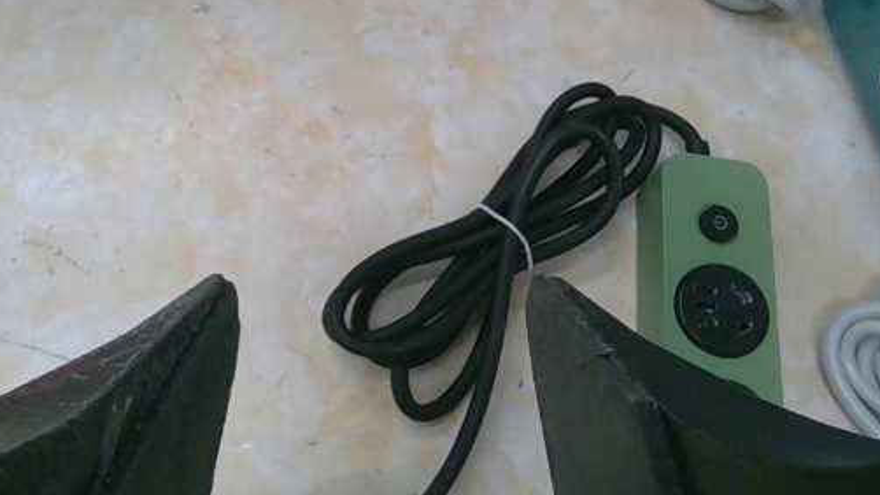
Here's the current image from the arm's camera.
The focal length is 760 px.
Which side of the gripper jaws is the green power strip on in the image, right or left?
=> right
Would the fingertips move past the green power strip with the gripper advancing 100 mm? Reply YES or NO.
=> YES
